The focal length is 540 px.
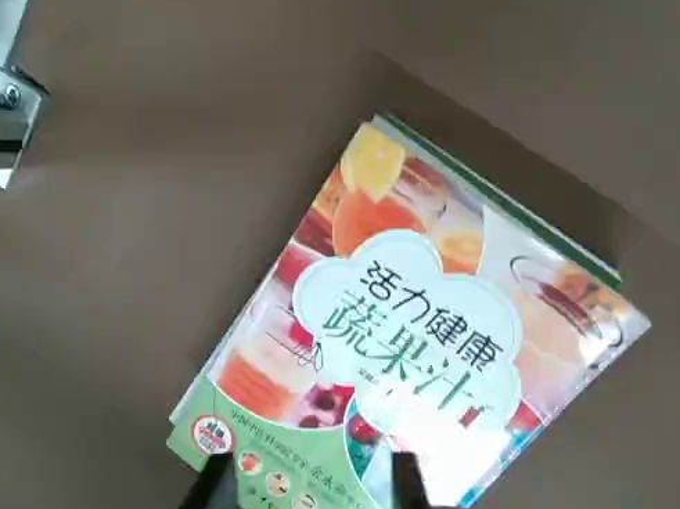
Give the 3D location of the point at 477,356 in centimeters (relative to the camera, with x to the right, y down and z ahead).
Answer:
(7.5, 5.6, 28.9)

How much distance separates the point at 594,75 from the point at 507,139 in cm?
5.6

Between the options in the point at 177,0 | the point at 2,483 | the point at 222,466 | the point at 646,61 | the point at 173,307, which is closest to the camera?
the point at 222,466

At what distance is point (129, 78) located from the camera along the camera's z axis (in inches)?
14.34

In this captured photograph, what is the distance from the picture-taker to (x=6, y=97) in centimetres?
38.3

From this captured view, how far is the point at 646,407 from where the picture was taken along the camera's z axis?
32.5cm

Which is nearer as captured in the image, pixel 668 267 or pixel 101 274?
pixel 668 267

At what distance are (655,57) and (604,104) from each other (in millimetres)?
33

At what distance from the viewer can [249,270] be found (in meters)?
0.369

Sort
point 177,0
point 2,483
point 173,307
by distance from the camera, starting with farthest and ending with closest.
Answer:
point 2,483 > point 173,307 > point 177,0

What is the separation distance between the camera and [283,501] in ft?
1.136

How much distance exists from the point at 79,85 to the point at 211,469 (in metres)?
0.329

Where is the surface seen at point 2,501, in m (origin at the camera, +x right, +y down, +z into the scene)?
(-0.303, 0.222, 0.468)

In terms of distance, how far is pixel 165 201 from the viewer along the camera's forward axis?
1.228 feet

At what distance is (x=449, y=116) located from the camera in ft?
1.055

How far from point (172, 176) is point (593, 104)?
267 millimetres

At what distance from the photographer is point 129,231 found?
1.264ft

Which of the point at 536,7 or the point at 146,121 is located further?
the point at 146,121

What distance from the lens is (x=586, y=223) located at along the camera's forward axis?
0.314 m

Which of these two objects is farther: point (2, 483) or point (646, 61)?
point (2, 483)

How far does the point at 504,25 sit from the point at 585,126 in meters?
0.073

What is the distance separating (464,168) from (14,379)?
39.4 centimetres

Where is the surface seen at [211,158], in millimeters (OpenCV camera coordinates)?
(-85, -63, 361)
